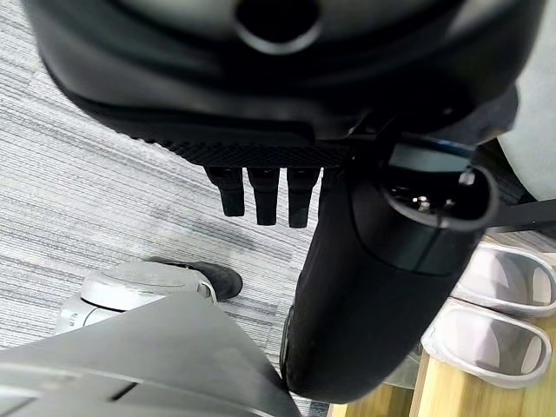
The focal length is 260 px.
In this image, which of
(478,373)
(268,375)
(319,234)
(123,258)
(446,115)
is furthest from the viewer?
(123,258)

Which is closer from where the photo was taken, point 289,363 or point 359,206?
point 359,206

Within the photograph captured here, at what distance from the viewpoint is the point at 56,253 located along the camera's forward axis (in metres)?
0.467

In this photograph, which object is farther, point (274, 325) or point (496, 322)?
point (274, 325)

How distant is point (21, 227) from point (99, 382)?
56.3 cm

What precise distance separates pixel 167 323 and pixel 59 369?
0.160ft

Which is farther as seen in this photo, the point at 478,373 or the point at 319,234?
the point at 478,373

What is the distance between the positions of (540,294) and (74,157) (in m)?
0.748

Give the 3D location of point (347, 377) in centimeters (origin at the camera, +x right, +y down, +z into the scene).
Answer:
(1.7, 5.0, 8.2)

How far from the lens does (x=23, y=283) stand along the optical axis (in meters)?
0.451

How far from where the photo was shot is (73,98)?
5.4 cm

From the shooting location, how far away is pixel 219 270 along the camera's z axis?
0.518 meters

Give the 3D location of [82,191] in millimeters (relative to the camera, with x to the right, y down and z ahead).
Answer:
(-378, -50, 478)

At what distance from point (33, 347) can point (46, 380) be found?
28mm

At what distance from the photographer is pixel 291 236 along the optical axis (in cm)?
57.3

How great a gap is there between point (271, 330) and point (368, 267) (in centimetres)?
54.9

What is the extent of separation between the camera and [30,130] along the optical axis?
1.499 feet

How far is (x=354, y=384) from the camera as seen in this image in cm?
8.4

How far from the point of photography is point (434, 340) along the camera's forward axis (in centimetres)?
31.9

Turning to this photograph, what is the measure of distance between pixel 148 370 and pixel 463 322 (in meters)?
0.334

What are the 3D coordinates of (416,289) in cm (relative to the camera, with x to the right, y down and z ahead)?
(2.9, 1.6, 6.1)

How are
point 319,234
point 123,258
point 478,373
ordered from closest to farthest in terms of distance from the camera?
point 319,234
point 478,373
point 123,258

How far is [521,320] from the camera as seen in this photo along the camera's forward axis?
12.93 inches
